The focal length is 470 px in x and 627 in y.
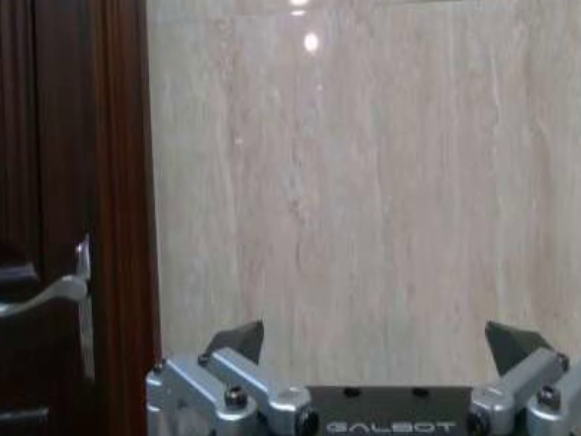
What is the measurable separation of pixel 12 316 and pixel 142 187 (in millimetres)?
280

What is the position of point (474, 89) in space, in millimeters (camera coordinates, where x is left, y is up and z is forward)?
(-201, 105, 479)

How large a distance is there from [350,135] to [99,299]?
11.81 inches

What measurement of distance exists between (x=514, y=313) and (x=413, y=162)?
6.54 inches

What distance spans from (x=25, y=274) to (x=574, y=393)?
2.204 ft

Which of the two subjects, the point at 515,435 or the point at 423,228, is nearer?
the point at 515,435

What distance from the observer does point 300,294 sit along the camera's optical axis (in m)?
0.510

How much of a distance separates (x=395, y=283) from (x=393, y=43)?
0.196 m

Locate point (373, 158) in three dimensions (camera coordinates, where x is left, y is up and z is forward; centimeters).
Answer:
(-9.2, 4.9, 49.5)

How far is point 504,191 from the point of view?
479mm

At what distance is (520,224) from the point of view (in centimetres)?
47.8

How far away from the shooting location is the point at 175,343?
0.529m

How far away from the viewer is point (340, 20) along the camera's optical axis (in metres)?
0.493

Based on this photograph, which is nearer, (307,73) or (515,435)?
(515,435)

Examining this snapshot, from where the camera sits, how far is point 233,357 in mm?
159

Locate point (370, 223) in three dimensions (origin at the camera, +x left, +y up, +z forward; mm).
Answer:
(-89, -4, 498)

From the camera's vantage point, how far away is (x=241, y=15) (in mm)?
505

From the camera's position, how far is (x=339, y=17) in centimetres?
49.3

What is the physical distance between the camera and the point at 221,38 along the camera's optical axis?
509 millimetres

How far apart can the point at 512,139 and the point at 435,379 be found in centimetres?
21.6
